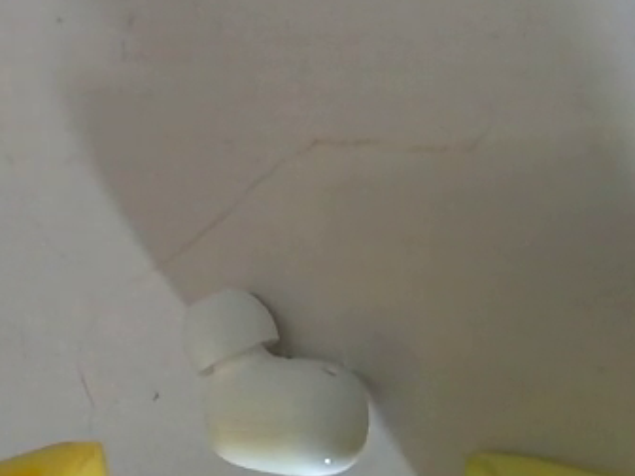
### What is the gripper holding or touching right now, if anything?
Nothing; its fingers are apart

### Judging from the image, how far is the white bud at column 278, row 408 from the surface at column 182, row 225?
~2.8 centimeters

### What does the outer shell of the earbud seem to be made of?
Smooth, hard plastic

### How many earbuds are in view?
There is one earbud in view.

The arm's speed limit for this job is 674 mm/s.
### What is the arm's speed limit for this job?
674 mm/s

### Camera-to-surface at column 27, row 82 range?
Close to 10.9 centimeters.

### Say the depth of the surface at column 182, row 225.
10.2 centimeters, roughly.

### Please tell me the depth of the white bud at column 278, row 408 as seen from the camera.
Roughly 9.3 centimeters from the viewpoint.

